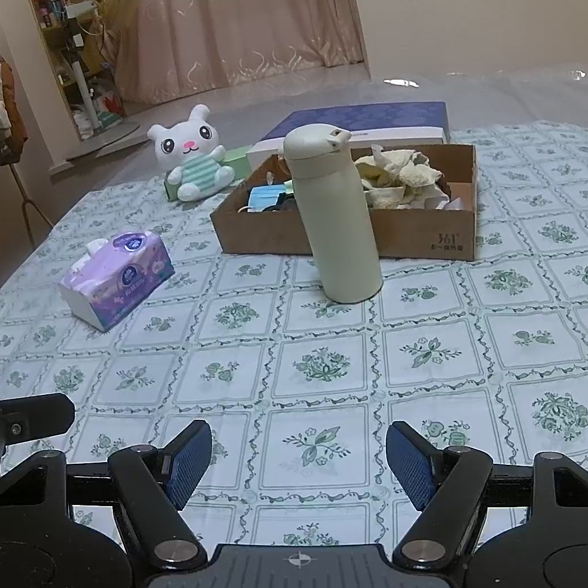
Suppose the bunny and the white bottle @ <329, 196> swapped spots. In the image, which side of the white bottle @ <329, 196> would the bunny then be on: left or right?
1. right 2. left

1

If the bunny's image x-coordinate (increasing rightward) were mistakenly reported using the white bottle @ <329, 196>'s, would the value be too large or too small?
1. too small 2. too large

2

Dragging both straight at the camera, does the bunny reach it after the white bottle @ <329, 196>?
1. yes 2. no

1

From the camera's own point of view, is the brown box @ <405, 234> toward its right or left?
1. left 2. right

2

